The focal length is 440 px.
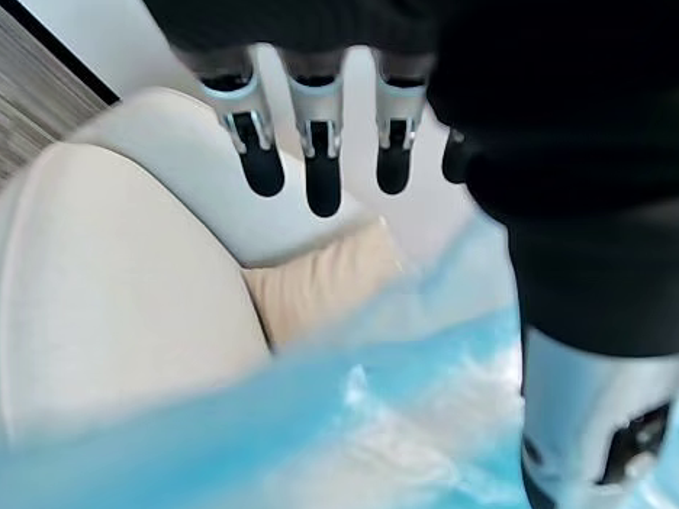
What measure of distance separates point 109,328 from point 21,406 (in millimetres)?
109

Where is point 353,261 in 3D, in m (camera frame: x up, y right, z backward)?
(-0.015, 0.031, -0.900)

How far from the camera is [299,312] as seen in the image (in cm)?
83.4

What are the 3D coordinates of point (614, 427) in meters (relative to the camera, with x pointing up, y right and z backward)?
(-0.027, 0.043, -0.065)

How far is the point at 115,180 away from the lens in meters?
0.69

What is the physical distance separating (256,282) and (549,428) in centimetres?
84.8

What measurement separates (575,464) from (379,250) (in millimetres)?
870

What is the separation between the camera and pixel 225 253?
0.90 m

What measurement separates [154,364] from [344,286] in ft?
1.34

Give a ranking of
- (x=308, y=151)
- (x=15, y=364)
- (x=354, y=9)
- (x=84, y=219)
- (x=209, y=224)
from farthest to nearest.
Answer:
1. (x=209, y=224)
2. (x=84, y=219)
3. (x=15, y=364)
4. (x=308, y=151)
5. (x=354, y=9)

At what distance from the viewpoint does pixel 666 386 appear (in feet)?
0.20

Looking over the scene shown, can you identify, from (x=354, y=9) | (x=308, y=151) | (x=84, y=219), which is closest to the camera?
(x=354, y=9)

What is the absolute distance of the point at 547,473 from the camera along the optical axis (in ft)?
0.25

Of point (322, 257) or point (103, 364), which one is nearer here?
point (103, 364)

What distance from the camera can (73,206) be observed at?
0.59 m

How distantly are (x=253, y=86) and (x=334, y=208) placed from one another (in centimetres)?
7.3

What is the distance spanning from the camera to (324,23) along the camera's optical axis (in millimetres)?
68

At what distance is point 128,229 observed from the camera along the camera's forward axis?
640 millimetres

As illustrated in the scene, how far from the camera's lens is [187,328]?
63.6 cm

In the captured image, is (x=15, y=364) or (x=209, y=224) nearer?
(x=15, y=364)

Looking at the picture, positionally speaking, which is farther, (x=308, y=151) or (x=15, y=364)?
(x=15, y=364)

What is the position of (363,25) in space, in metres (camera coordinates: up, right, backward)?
(0.033, 0.004, -0.066)

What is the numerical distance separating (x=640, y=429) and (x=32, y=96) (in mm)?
1537
